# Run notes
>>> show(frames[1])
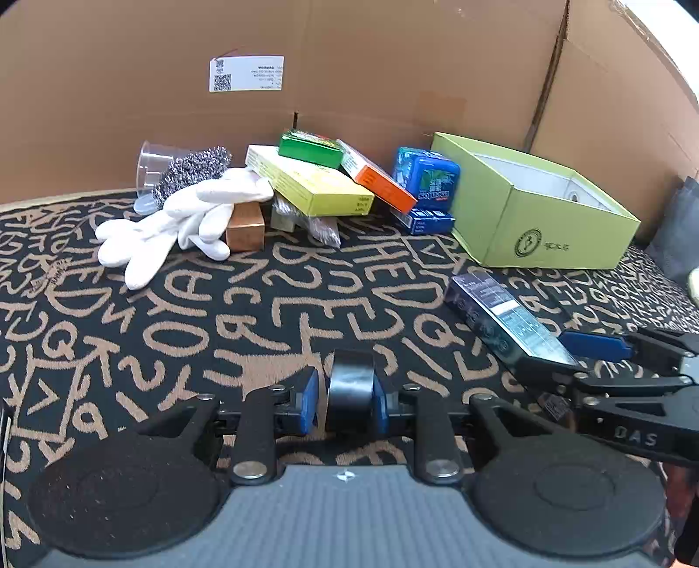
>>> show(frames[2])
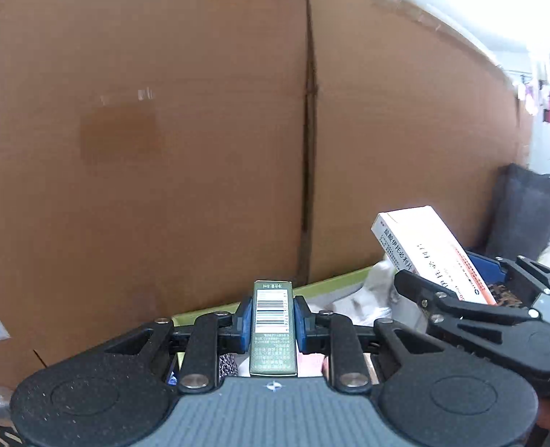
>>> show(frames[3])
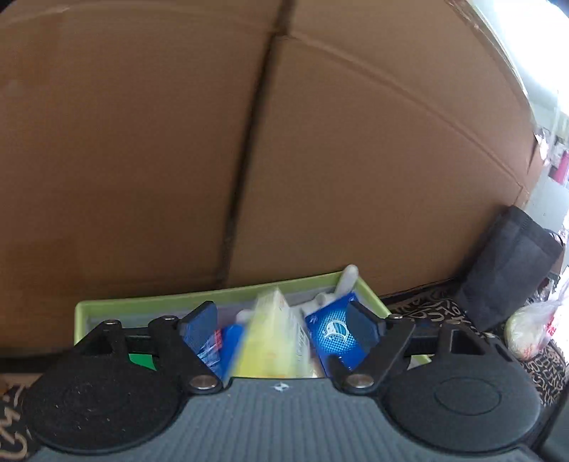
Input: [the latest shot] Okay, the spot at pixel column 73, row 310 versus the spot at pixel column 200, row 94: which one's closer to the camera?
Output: The spot at pixel column 200, row 94
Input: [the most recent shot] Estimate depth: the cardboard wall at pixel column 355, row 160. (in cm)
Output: About 21.8 cm
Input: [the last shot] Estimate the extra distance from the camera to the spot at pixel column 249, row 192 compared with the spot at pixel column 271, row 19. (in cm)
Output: About 7.0 cm
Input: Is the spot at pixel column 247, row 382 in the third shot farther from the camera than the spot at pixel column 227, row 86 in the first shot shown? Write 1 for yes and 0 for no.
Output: 0
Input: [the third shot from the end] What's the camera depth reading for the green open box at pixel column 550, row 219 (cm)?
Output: About 26.5 cm
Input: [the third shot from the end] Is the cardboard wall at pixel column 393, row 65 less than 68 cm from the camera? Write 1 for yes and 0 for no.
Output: 1
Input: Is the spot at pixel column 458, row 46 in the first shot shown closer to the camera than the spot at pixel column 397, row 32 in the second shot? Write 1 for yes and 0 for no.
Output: 0
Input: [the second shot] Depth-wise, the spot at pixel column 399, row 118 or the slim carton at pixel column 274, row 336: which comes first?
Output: The slim carton at pixel column 274, row 336
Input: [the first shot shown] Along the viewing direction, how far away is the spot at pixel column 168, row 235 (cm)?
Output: About 22.0 cm
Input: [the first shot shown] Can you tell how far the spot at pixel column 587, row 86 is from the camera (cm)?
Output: About 31.9 cm
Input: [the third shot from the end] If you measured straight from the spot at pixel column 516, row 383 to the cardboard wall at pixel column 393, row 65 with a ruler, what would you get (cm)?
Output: About 34.4 cm
